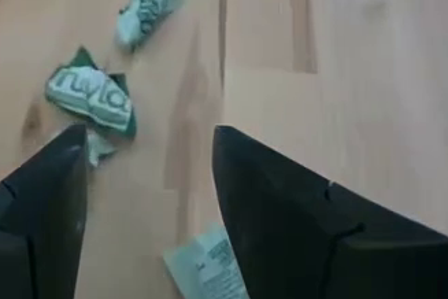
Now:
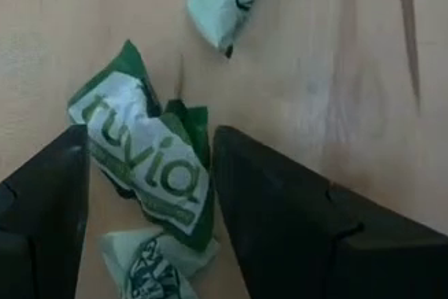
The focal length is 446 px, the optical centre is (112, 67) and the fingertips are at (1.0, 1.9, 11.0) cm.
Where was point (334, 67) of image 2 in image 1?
[181, 77]
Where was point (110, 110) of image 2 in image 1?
[74, 74]
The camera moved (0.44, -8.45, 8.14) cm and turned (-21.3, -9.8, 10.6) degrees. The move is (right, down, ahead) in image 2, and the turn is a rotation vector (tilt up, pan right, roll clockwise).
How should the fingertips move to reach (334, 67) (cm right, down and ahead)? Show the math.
Match in image 1: (181, 77)
Lens distortion: small
With the camera's turn undone = (181, 77) rotated by (21.3, 9.8, -10.6) degrees = (255, -121)
Disparity in y = -121 - 67 = -188 px
Pixels from centre = -121 - 67 = -188 px
Depth = (focal length * move down - pixels from centre * move ahead) / disparity = (446 * (-8.45) - (-188) * 8.14) / (-188) = (-3768.7 - (-1530.32)) / (-188) = -2238.38 / (-188) = 11.9 cm
Right of the camera = (x - centre x) * depth / focal length = (334 - 112) * 11.9 / 446 = 5.9 cm
Down from the camera = (y - centre y) * depth / focal length = (67 - 67) * 11.9 / 446 = 0.0 cm
Offset = (right, down, depth) - fingertips = (5.9, 0.0, 11.9) - (1.0, 1.9, 11.0) = (4.9, -1.9, 0.9) cm
Would closing now pinch that exact spot? no
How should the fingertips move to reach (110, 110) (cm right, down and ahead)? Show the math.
Match in image 1: (74, 74)
Lens distortion: small
With the camera's turn undone = (74, 74) rotated by (21.3, 9.8, -10.6) degrees = (137, -98)
Disparity in y = -98 - 110 = -208 px
Pixels from centre = -98 - 67 = -165 px
Depth = (focal length * move down - pixels from centre * move ahead) / disparity = (446 * (-8.45) - (-165) * 8.14) / (-208) = (-3768.7 - (-1343.1)) / (-208) = -2425.6 / (-208) = 11.7 cm
Right of the camera = (x - centre x) * depth / focal length = (110 - 112) * 11.7 / 446 = -0.1 cm
Down from the camera = (y - centre y) * depth / focal length = (110 - 67) * 11.7 / 446 = 1.1 cm
Offset = (right, down, depth) - fingertips = (-0.1, 1.1, 11.7) - (1.0, 1.9, 11.0) = (-1.1, -0.8, 0.7) cm
Would closing now pinch that exact spot? maybe
